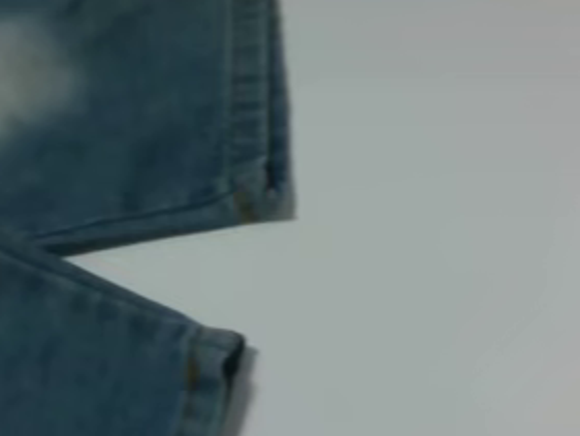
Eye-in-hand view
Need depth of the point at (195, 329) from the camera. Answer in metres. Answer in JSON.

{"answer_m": 0.458}

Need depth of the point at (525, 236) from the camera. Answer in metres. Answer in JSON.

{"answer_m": 0.499}

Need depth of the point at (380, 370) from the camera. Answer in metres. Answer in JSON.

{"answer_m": 0.451}

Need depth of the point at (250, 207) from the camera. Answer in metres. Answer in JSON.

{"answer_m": 0.506}

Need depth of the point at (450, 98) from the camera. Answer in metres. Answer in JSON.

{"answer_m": 0.557}

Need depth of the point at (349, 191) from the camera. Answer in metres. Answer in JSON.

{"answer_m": 0.515}

